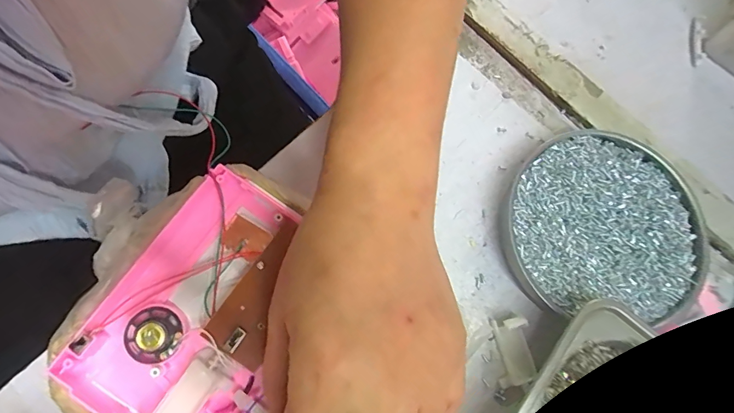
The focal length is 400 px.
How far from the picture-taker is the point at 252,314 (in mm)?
214

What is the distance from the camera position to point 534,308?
27.1 centimetres

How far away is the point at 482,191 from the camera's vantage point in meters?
0.291

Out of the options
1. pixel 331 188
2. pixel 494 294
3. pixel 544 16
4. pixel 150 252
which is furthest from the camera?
pixel 544 16

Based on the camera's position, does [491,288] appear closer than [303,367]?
No

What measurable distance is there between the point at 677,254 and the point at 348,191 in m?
0.240

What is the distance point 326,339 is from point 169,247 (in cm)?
13.0

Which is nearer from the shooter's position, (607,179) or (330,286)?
(330,286)

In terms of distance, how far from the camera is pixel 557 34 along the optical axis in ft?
1.045

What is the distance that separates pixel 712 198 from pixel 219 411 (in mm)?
365

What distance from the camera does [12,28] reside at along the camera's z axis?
0.154 m

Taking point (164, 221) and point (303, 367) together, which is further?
point (164, 221)

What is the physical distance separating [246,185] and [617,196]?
0.810 feet

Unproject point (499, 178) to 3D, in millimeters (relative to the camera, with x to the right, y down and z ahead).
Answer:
(97, -20, 295)

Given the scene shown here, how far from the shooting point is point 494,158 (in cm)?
29.9

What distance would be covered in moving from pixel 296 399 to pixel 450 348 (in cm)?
6.3

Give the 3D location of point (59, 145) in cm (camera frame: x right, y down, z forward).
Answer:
(-16.1, -3.2, 21.2)

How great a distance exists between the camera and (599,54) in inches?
12.69

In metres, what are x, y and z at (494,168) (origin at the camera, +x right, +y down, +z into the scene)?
(0.094, -0.028, 0.297)

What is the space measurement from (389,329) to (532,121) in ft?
0.762

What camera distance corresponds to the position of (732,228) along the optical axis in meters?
0.296

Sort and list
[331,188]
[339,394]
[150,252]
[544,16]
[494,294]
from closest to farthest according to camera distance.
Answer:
[339,394] → [331,188] → [150,252] → [494,294] → [544,16]

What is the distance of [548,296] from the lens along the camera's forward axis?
25.7 cm
